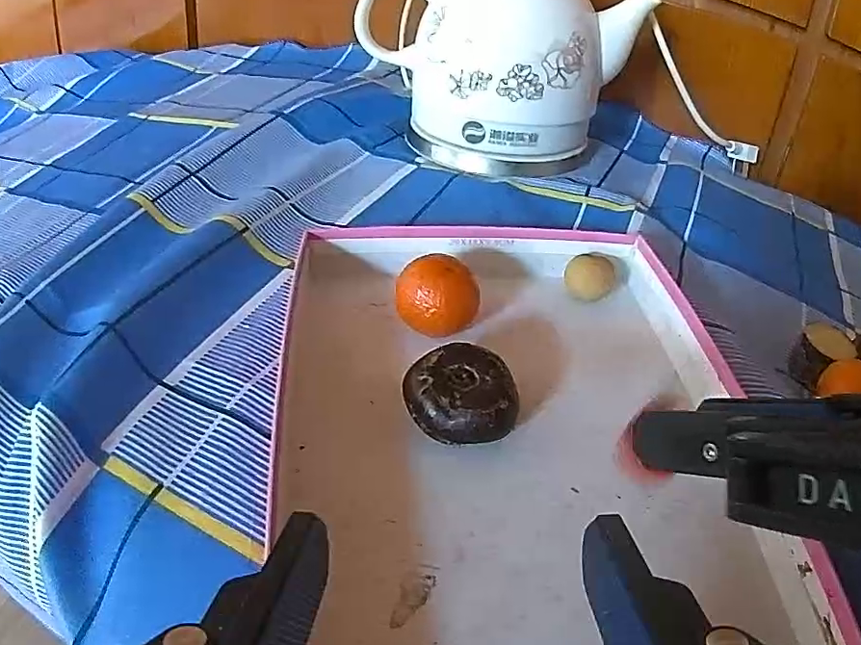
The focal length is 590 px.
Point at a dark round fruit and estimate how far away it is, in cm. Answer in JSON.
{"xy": [459, 391], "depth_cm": 22.8}
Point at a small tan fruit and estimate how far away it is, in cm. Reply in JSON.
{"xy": [588, 274], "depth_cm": 30.3}
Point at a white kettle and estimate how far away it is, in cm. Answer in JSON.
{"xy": [508, 61], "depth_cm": 37.1}
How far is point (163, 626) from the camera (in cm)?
17.5
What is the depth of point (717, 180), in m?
0.477
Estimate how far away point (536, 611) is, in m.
0.188
